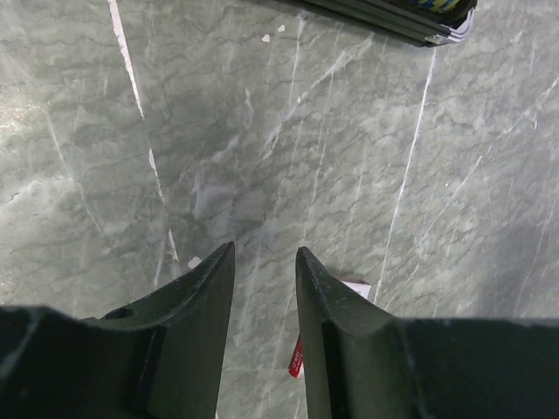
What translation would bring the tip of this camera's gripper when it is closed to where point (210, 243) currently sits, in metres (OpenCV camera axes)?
(-0.030, -0.001, 0.031)

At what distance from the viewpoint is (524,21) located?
0.274m

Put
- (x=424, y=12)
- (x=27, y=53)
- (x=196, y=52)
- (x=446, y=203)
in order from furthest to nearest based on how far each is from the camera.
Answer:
1. (x=446, y=203)
2. (x=424, y=12)
3. (x=196, y=52)
4. (x=27, y=53)

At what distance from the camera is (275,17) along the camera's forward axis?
174 millimetres

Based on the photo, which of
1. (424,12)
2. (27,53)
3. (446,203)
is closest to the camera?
(27,53)

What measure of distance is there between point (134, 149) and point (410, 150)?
0.589 ft

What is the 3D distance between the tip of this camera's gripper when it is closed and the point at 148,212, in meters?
0.060

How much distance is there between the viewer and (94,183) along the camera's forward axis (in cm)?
14.9

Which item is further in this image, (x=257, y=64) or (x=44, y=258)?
(x=257, y=64)

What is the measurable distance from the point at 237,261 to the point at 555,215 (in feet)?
1.209

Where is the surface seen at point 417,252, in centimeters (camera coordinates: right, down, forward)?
(10.7, 3.2, 26.4)

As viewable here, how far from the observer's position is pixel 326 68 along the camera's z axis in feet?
0.637

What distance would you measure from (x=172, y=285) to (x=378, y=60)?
0.186 metres

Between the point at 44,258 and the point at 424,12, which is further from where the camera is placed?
the point at 424,12

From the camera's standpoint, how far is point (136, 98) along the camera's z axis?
0.151 m

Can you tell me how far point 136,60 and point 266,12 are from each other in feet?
0.230

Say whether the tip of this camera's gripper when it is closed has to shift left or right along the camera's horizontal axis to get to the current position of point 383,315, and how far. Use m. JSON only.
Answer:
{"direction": "right", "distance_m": 0.030}

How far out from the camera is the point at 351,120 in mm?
210

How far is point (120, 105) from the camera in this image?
0.487 ft

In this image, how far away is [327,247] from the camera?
220 millimetres

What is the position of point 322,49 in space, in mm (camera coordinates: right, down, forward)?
(25, -91, 191)

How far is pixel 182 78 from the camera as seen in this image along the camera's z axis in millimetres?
159

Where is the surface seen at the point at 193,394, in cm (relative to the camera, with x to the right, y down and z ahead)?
(-2.1, 4.5, 8.3)

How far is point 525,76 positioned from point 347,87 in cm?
19.5

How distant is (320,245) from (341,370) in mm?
165

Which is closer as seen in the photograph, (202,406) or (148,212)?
(202,406)

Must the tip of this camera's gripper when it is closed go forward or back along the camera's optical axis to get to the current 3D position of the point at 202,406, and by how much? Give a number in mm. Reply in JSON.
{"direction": "back", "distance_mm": 56}
